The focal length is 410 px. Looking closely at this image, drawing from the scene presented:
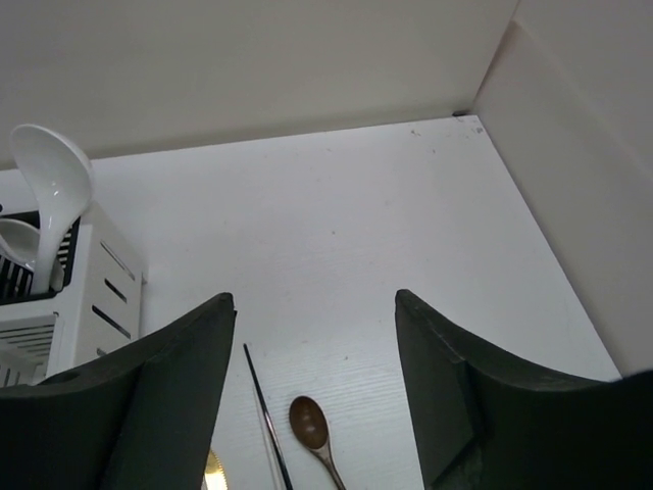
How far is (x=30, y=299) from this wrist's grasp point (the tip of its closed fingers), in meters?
0.264

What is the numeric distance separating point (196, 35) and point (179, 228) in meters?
0.217

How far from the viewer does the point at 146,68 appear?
452 mm

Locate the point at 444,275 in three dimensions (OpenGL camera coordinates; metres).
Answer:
(0.136, -0.032, -0.473)

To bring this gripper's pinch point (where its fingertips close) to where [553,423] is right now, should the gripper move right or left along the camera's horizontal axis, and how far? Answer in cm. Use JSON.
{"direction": "right", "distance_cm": 3.2}

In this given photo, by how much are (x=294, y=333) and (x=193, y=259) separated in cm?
14.8

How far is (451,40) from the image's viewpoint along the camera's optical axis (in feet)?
1.692

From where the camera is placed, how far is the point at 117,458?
0.068 meters

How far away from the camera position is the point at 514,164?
55.5cm

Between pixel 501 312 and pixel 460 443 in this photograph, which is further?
pixel 501 312

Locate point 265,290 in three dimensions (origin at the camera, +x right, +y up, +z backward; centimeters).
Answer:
(-7.0, -4.8, -45.3)

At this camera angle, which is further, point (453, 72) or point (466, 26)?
point (453, 72)

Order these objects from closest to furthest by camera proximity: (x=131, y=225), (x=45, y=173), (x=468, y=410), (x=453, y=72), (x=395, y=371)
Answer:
(x=468, y=410), (x=45, y=173), (x=395, y=371), (x=131, y=225), (x=453, y=72)

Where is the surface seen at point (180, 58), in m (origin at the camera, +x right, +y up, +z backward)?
(-0.168, 0.214, -0.452)

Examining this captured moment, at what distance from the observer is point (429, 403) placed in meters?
0.101

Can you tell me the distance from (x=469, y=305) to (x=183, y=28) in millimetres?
434

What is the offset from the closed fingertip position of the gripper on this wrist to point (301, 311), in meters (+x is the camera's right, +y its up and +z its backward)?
(-0.024, -0.051, -0.293)

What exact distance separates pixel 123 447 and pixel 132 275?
0.376 m

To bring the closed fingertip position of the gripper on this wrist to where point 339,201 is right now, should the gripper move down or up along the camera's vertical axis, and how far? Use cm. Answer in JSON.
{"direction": "up", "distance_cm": 7.8}

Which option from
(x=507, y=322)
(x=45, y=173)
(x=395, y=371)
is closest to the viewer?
(x=45, y=173)

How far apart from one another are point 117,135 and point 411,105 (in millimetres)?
412

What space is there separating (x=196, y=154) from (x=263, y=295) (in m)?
0.231

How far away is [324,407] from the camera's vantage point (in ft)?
1.291

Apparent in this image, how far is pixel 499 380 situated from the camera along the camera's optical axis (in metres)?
0.066

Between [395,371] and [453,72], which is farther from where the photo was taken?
[453,72]

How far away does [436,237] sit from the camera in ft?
1.636

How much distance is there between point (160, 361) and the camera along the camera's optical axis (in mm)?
85
